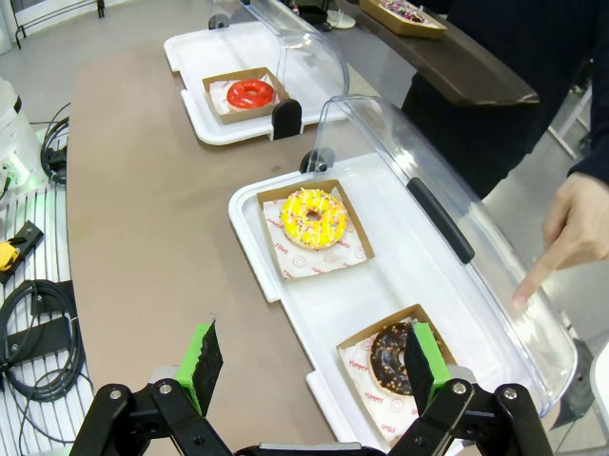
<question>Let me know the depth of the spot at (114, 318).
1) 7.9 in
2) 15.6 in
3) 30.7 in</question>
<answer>2</answer>
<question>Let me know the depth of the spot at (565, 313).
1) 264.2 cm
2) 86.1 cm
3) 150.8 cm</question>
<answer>3</answer>
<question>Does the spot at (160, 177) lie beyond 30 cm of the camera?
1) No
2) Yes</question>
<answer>2</answer>
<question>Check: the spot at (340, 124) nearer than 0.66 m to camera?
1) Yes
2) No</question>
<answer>1</answer>
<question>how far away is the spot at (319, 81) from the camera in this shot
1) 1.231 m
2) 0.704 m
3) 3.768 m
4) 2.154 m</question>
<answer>2</answer>
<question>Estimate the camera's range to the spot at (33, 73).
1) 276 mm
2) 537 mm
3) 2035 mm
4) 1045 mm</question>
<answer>3</answer>
